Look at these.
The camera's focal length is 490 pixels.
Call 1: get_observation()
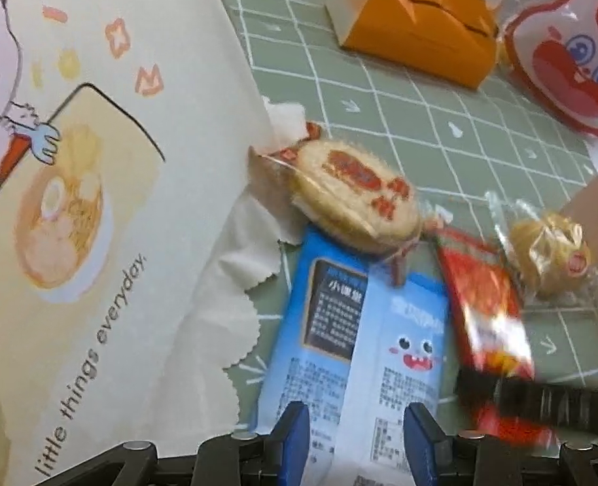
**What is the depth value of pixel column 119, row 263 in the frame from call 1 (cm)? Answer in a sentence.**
That's 14.9 centimeters.

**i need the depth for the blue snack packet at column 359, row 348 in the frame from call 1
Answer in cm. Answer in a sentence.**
The camera is 21.6 centimeters from the blue snack packet at column 359, row 348 in the frame from call 1.

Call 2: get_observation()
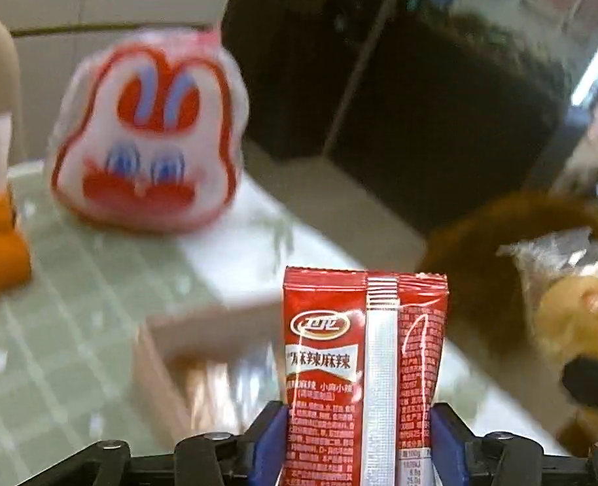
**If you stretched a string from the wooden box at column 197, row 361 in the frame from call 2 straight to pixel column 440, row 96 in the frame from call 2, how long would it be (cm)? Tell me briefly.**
194.8 centimeters or so.

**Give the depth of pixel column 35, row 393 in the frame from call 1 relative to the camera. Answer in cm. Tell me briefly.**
11.3 centimeters, roughly.

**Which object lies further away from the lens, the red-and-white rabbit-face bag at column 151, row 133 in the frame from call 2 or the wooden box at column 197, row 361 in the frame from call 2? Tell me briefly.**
The red-and-white rabbit-face bag, by depth.

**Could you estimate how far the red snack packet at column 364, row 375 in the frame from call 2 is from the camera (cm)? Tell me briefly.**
Looks like 14.2 centimeters.

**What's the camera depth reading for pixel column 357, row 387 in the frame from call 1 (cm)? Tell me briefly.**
About 20.3 centimeters.

